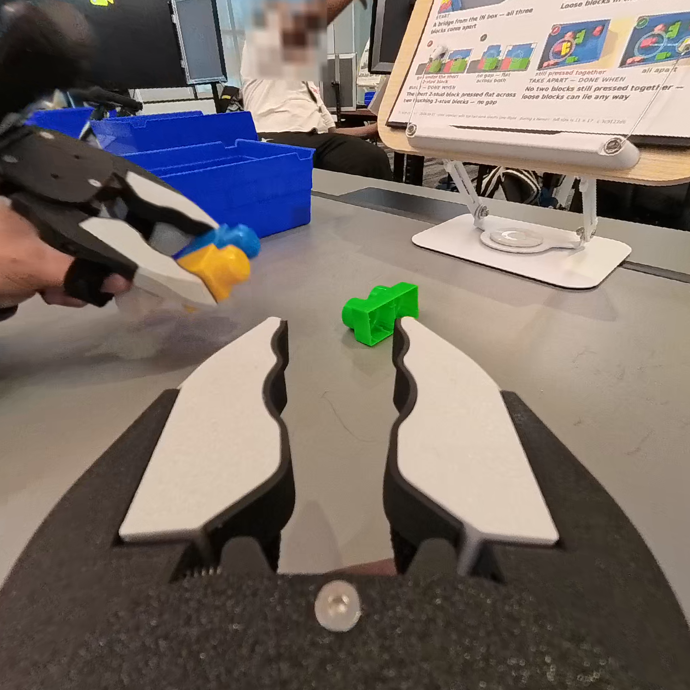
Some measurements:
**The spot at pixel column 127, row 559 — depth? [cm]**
It's about 5.7 cm away.

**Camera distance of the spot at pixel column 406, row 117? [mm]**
It's roughly 417 mm from the lens.

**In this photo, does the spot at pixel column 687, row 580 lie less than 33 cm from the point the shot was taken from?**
Yep

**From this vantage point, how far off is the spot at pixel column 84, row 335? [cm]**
It's 33.6 cm away.

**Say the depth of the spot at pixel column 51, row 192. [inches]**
Approximately 8.7 in.

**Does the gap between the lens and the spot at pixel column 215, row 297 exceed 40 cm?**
Nope

